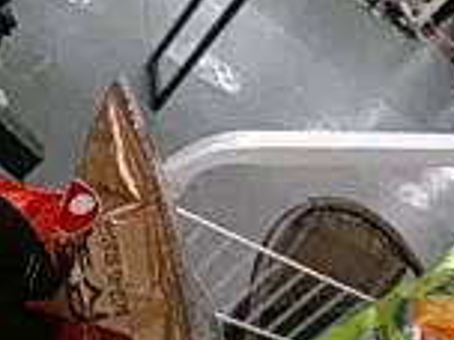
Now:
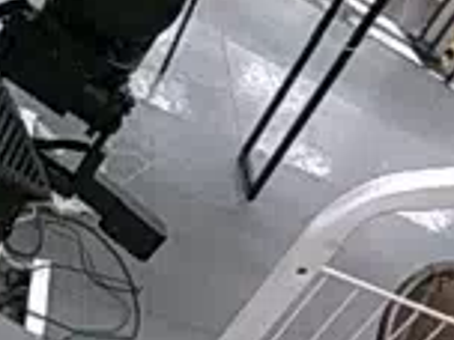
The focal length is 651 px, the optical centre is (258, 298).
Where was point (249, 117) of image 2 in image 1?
[161, 22]
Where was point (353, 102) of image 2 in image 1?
[274, 19]
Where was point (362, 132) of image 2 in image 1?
[278, 52]
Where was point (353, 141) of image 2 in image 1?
[268, 61]
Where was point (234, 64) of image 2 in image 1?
out of view
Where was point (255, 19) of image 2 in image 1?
out of view
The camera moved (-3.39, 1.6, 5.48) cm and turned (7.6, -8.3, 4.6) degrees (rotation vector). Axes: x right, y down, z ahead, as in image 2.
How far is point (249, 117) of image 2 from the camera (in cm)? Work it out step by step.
Match in image 1: (161, 22)
Lens distortion: small
Without the rotation = (161, 22) rotated by (-7.6, 8.3, -4.6) degrees = (241, 126)
Shift in y = 126 - 117 = 9 px, too small to triangulate
Depth: about 294.9 cm
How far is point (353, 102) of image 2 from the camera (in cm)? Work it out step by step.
Match in image 1: (274, 19)
Lens distortion: small
Without the rotation = (274, 19) rotated by (-7.6, 8.3, -4.6) degrees = (348, 110)
Shift in y = 110 - 102 = 8 px, too small to triangulate
Depth: about 379.0 cm
